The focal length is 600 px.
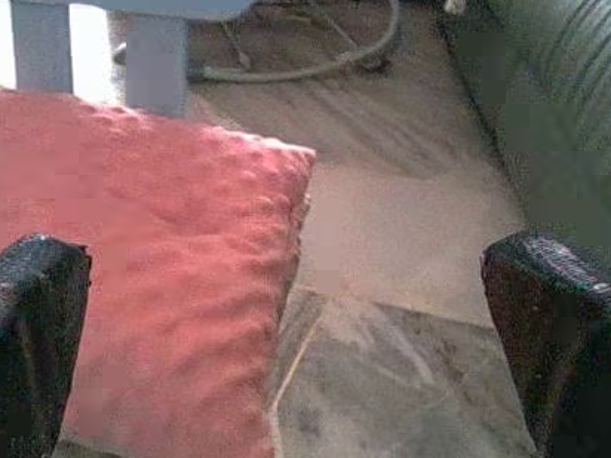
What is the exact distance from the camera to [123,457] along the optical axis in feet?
0.909

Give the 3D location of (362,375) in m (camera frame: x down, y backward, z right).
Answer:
(0.188, -0.789, 0.072)

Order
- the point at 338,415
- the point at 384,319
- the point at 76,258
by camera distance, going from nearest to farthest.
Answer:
the point at 76,258
the point at 338,415
the point at 384,319

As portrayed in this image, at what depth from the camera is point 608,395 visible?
74mm

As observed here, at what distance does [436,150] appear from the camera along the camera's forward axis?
3.884ft

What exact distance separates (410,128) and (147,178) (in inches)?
37.91

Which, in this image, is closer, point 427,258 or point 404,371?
point 404,371

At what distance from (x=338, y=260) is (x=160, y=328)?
674 mm

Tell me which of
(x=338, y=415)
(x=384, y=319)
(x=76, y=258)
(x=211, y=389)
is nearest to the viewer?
(x=76, y=258)

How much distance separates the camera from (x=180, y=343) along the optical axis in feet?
0.875

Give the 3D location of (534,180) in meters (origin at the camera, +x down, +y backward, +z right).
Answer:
(-0.072, -0.917, 0.332)

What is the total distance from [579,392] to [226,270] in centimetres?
23.3

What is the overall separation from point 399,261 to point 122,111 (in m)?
0.631

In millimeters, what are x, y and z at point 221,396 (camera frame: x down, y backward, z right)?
(73, -262, -37)

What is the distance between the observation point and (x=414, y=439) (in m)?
0.731

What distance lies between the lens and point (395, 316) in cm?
86.8

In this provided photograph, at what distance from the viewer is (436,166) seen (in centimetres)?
114.4

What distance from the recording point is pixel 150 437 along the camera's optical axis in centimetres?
25.2

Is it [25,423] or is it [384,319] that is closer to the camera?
[25,423]

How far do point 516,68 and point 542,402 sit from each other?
0.949 meters

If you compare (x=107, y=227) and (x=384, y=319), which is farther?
(x=384, y=319)

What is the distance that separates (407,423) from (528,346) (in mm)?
694

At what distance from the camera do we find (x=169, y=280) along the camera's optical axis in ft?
0.940
